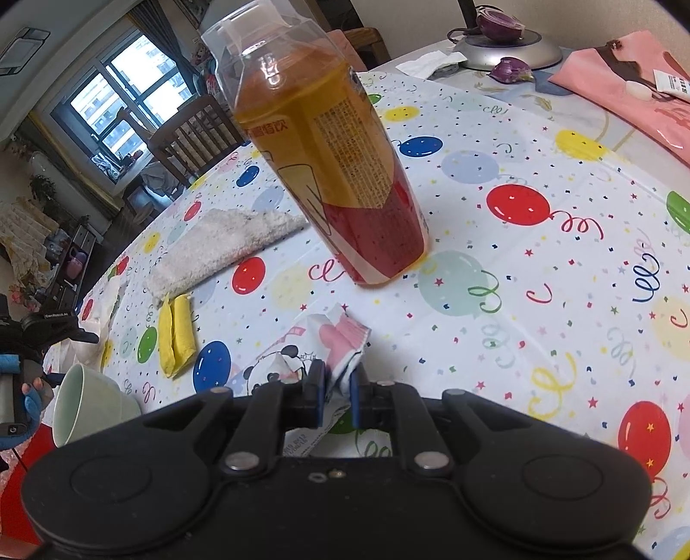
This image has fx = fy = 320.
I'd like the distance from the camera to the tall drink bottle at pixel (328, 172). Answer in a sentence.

In camera coordinates, the tall drink bottle at pixel (328, 172) has a depth of 14.6 cm.

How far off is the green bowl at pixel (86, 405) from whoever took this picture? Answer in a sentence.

Looking through the camera, the green bowl at pixel (86, 405) is about 19.3 cm away.

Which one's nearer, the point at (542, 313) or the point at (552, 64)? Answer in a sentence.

Of the point at (542, 313) and the point at (552, 64), nearest the camera position is the point at (542, 313).

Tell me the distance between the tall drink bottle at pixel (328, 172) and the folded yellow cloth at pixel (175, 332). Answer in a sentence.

A string stretched from the tall drink bottle at pixel (328, 172) to the folded yellow cloth at pixel (175, 332) would measure 20.9 cm.

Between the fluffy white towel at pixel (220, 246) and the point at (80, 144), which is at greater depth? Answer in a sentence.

Checking the fluffy white towel at pixel (220, 246) against the point at (80, 144), the farther from the camera turns out to be the point at (80, 144).

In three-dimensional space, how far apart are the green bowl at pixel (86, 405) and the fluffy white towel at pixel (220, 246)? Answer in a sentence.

Measured point to point, the green bowl at pixel (86, 405) and the fluffy white towel at pixel (220, 246) are 20.0 cm apart.

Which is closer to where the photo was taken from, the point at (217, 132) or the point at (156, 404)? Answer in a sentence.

Comparing the point at (217, 132) with the point at (156, 404), the nearer to the camera is the point at (156, 404).

